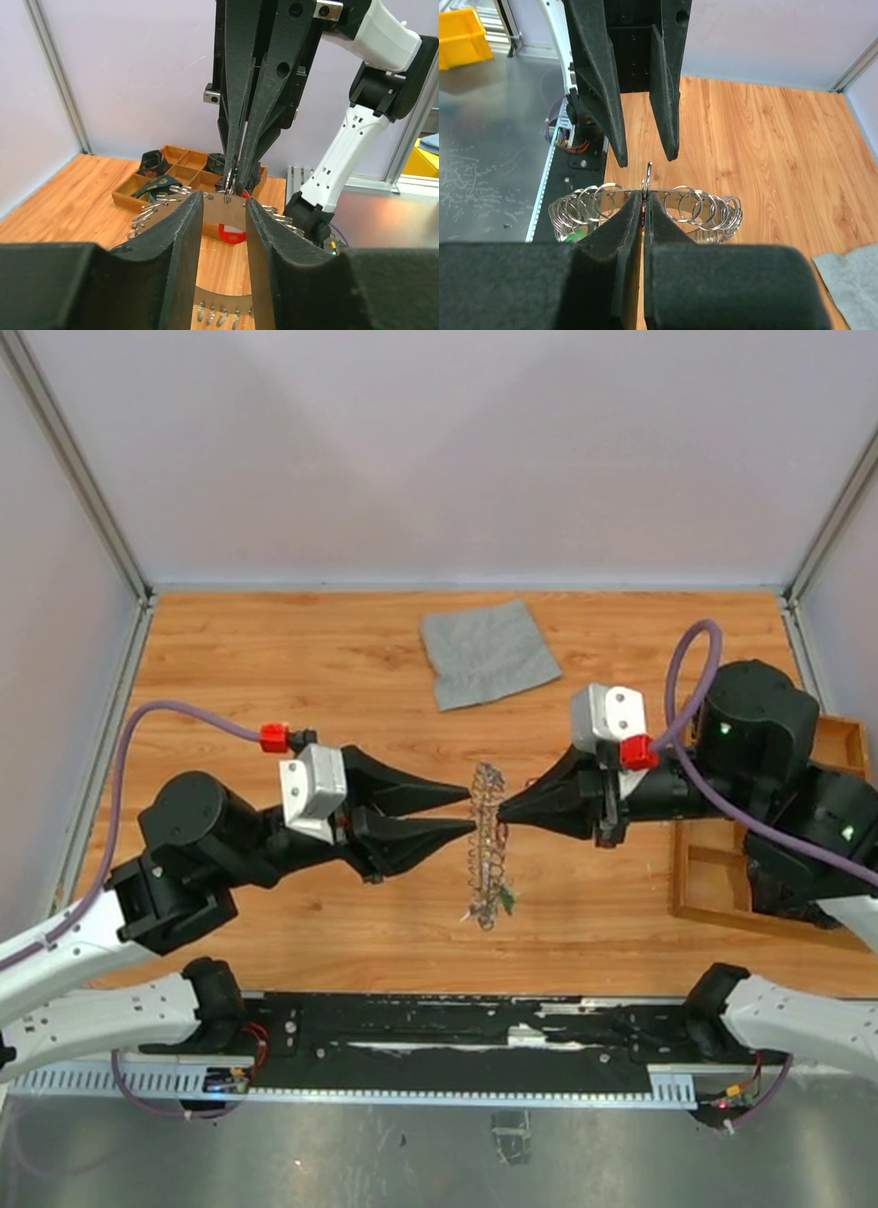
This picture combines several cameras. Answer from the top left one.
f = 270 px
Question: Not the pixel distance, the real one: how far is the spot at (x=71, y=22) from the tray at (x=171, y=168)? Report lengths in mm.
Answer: The distance is about 491 mm.

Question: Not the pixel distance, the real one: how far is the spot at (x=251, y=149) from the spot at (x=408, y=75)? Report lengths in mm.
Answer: The distance is about 384 mm.

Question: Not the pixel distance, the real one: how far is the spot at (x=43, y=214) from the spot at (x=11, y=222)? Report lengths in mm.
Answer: The distance is about 74 mm.

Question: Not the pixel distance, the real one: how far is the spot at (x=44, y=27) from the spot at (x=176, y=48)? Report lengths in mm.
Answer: The distance is about 386 mm.

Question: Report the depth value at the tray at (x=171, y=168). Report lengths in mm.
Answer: About 775 mm from the camera.

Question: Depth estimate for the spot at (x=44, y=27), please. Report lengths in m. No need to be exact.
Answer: 0.75 m or so.

